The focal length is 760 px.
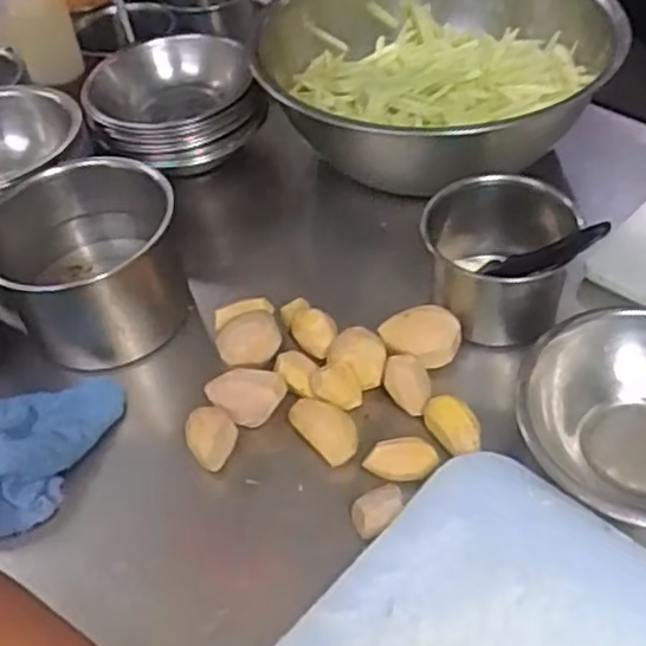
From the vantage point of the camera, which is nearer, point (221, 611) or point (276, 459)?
point (221, 611)

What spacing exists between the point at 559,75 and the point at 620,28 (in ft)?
0.21

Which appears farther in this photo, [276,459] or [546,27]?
[546,27]

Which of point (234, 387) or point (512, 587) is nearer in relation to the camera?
point (512, 587)

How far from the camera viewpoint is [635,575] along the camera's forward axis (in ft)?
1.46

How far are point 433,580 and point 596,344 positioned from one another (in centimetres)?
21.1

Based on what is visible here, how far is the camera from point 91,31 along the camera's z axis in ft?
2.96

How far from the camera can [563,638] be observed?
16.72 inches

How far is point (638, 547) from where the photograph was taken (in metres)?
0.46

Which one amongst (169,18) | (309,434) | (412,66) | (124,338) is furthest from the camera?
(169,18)

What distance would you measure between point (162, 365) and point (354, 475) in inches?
8.09

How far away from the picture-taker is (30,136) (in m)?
0.74

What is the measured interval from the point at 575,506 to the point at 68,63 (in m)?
0.69

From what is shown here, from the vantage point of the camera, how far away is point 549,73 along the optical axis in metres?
0.71

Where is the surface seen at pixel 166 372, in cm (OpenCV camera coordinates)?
(-13.3, 4.2, 65.1)

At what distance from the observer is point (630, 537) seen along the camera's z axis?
18.25 inches

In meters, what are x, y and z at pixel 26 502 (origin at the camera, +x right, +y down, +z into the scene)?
(-0.209, 0.126, 0.542)

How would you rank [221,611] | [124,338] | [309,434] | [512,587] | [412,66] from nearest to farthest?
[512,587]
[221,611]
[309,434]
[124,338]
[412,66]

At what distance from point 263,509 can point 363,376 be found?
120 mm

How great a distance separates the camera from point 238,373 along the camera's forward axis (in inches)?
22.37

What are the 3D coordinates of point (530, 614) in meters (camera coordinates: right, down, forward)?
(0.118, 0.166, 0.434)

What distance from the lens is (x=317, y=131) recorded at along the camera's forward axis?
67.3 centimetres

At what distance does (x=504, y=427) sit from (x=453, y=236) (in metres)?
0.17
